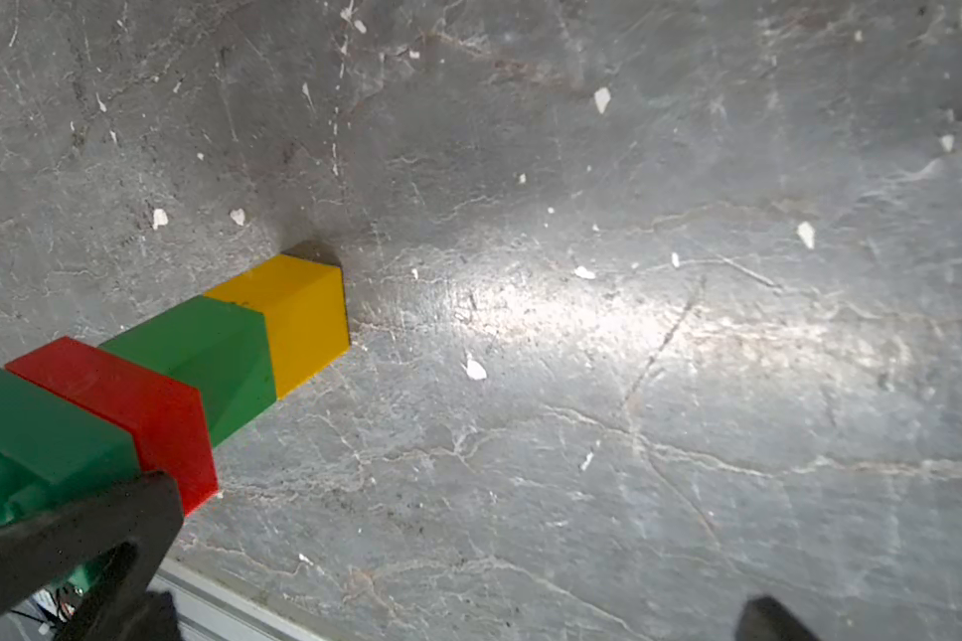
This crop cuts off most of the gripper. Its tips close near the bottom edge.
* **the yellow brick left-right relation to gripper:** left
